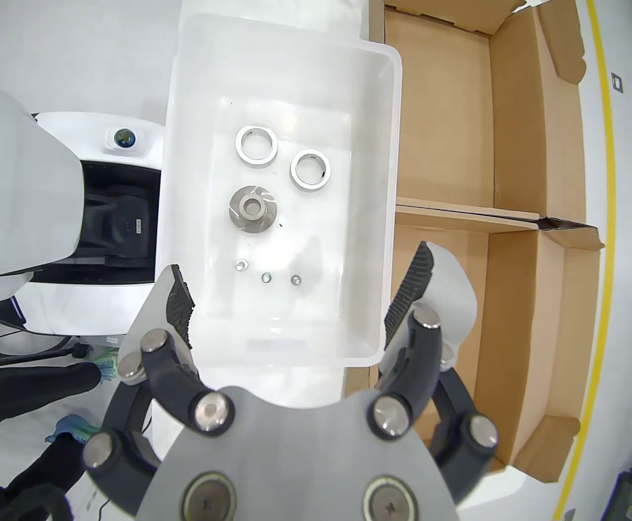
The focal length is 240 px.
1. Compare the spot at pixel x=191, y=128 with the flanged metal hub at x=254, y=208: which one is closer to the camera?
The spot at pixel x=191, y=128.
2. From this vantage point, how far off is the spot at pixel x=165, y=70?
80cm.
3. Could you estimate how far the spot at pixel x=308, y=469 is from the camera?
5cm.
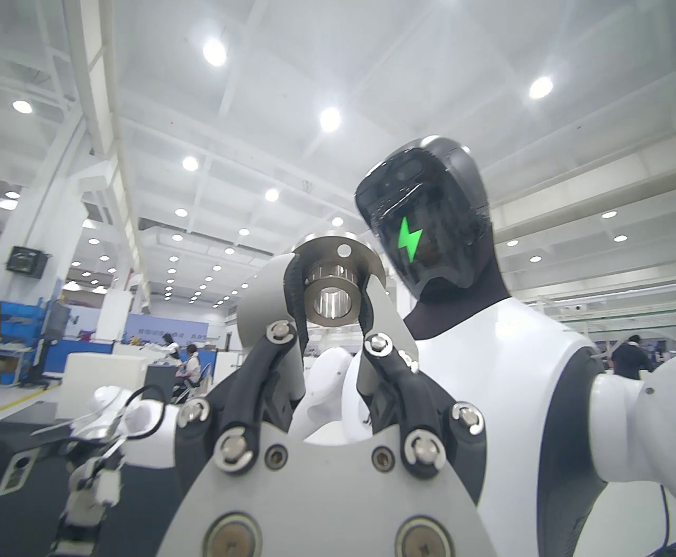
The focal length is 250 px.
4. Compare the spot at pixel x=218, y=406 with the spot at pixel x=526, y=350: which one is closer to the camera?
The spot at pixel x=218, y=406.
5. From this vantage point, how far off is the spot at pixel x=151, y=425?
43cm.
6. Could you estimate how far the spot at pixel x=324, y=13 is from the camera?
255cm.
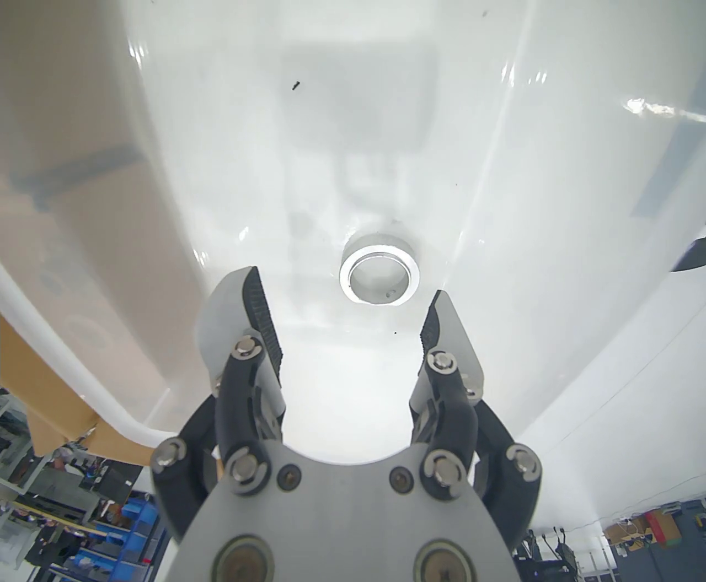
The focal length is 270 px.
7. Compare the spot at pixel x=343, y=424 with the spot at pixel x=358, y=41: which one is closer to the camera?
The spot at pixel x=358, y=41.
8. From this vantage point, how far off is the spot at pixel x=350, y=409?
29cm.
9. Could you estimate how far the spot at pixel x=410, y=371 is from the camera?
24cm.
